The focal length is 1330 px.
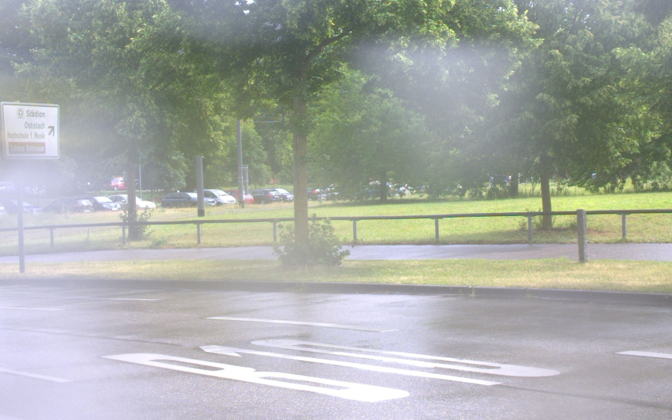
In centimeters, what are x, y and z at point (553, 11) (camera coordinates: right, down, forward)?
(473, -428, 2906)

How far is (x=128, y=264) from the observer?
28.5 m

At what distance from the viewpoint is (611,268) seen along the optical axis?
21978mm

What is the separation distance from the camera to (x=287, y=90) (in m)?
26.0

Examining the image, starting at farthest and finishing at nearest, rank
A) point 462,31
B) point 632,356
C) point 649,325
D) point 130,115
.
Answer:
point 130,115 → point 462,31 → point 649,325 → point 632,356

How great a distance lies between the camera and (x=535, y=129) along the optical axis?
2927 centimetres

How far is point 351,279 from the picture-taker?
21475 millimetres

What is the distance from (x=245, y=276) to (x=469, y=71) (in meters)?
5.88

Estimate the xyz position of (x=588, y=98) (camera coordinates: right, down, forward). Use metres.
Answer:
(5.48, -2.40, 29.01)

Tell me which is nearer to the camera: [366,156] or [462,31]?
[462,31]

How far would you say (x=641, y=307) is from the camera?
17059 millimetres

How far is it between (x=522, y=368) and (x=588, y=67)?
18353 millimetres

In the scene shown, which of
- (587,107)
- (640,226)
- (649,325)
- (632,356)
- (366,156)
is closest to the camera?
(632,356)

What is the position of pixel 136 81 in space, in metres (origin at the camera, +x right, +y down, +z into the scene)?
(-5.30, -3.40, 35.48)

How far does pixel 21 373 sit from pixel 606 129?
20409mm

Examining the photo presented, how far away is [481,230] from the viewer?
32.9 m

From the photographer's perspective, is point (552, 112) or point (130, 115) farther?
point (130, 115)

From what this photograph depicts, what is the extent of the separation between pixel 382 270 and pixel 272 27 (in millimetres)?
4986

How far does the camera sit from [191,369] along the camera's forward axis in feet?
38.2

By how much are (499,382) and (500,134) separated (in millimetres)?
19735

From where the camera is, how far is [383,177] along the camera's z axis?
70047 mm

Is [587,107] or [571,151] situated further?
[571,151]

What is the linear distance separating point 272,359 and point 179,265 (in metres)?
16.0
